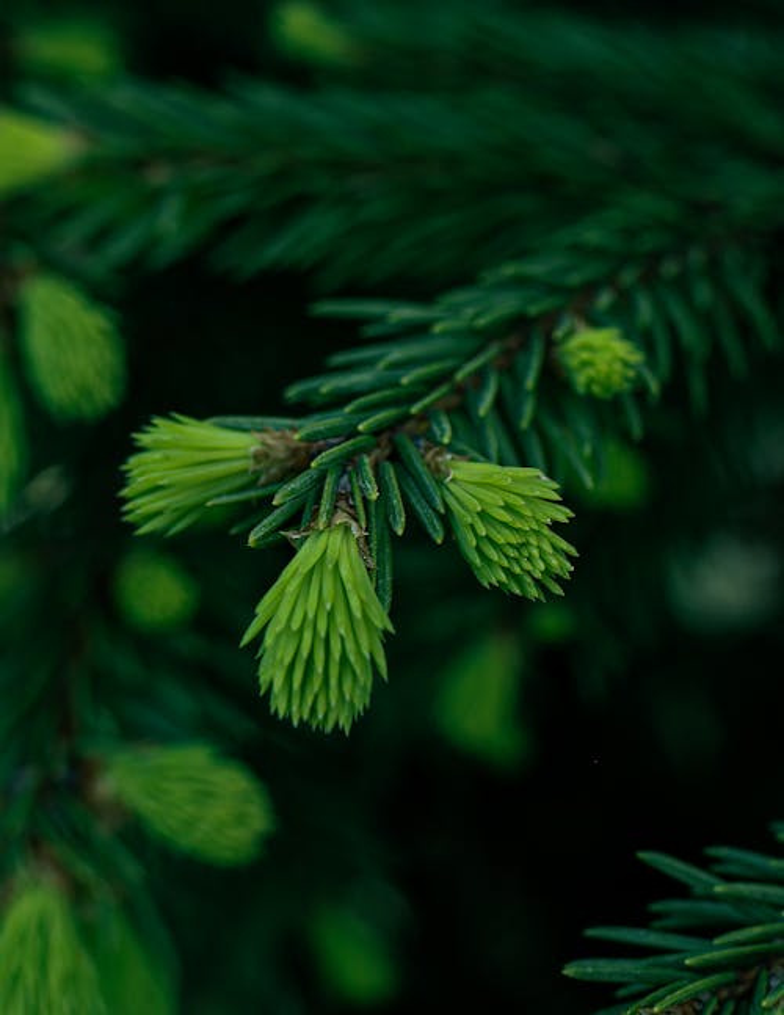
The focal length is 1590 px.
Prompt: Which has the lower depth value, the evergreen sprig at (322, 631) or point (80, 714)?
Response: Should be the evergreen sprig at (322, 631).

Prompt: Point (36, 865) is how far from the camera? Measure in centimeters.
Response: 27.6 cm from the camera.

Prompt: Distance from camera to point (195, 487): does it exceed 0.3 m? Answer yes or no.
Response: no

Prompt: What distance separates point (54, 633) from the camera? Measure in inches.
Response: Estimated at 12.0 in.

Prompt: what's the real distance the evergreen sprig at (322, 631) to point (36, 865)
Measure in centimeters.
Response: Straight line: 9.0 cm.

